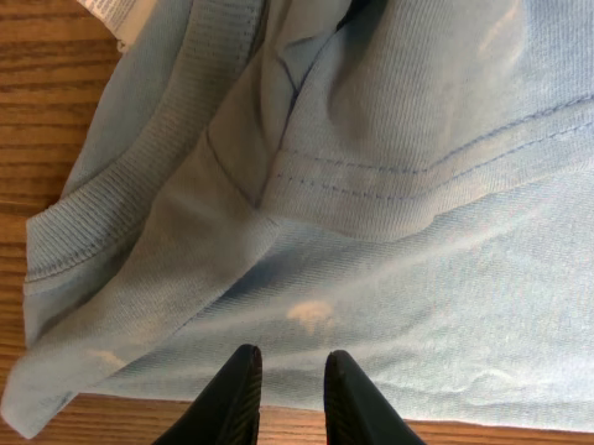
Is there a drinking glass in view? No, there isn't.
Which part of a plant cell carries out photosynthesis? The chloroplast
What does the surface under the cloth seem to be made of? It seems to be made of brown wood with a visible grain.
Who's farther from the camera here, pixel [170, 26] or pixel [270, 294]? It would be pixel [270, 294].
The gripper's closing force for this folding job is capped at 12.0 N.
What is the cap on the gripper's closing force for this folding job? The closing force is capped at 12.0 N.
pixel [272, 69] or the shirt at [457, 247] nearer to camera Pixel [272, 69], by the look of it.
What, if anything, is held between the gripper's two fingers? The fingers are apart and nothing is gripped between them.
